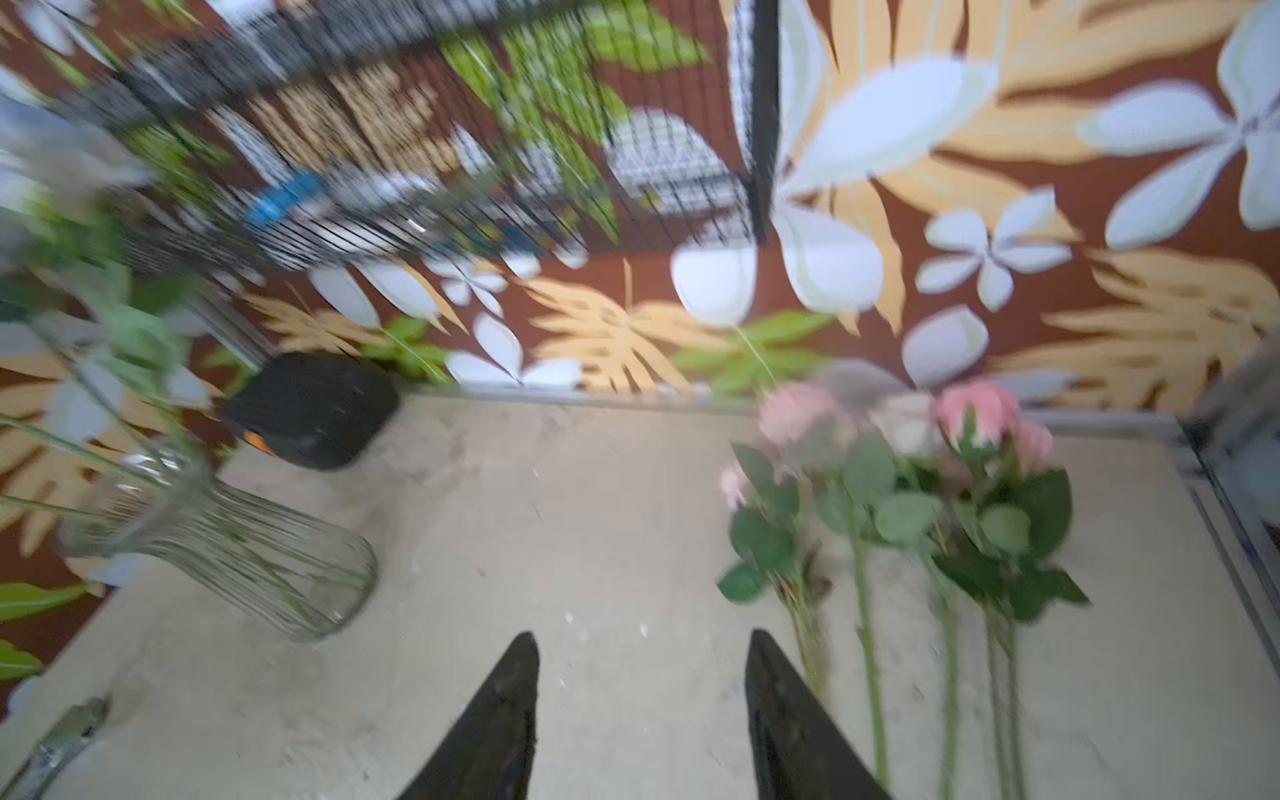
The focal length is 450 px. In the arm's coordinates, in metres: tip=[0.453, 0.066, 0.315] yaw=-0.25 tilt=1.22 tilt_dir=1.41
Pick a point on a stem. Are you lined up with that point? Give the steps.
Stem: at (860, 543)
Going straight down, the gripper lands at: (740, 787)
Gap right in the picture ≈ 0.127 m
Gap up in the picture ≈ 0.154 m
Picture right, in the arm's axes = (cos(yaw), sin(yaw)) = (cos(-0.25), sin(-0.25)) = (0.969, -0.247)
Picture up, in the arm's axes = (-sin(yaw), cos(yaw)) = (0.247, 0.969)
Move = gap right × picture right + gap up × picture up = 0.127 × (0.969, -0.247) + 0.154 × (0.247, 0.969) = (0.161, 0.118) m
New position = tip + move = (0.453, 0.066) + (0.161, 0.118) = (0.614, 0.184) m
Length of the move = √(0.161² + 0.118²) = 0.200 m
Lined up (within 0.02 m)? 0.200 ≥ 0.02, so no
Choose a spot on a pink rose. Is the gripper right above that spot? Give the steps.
Pink rose: at (797, 404)
Going straight down, the gripper lands at: (740, 787)
Gap right in the picture ≈ 0.087 m
Gap up in the picture ≈ 0.224 m
Picture right, in the arm's axes = (cos(yaw), sin(yaw)) = (cos(-0.25), sin(-0.25)) = (0.969, -0.247)
Picture up, in the arm's axes = (-sin(yaw), cos(yaw)) = (0.247, 0.969)
Move = gap right × picture right + gap up × picture up = 0.087 × (0.969, -0.247) + 0.224 × (0.247, 0.969) = (0.140, 0.196) m
New position = tip + move = (0.453, 0.066) + (0.140, 0.196) = (0.593, 0.262) m
Length of the move = √(0.140² + 0.196²) = 0.241 m
Lined up (within 0.02 m)? 0.241 ≥ 0.02, so no
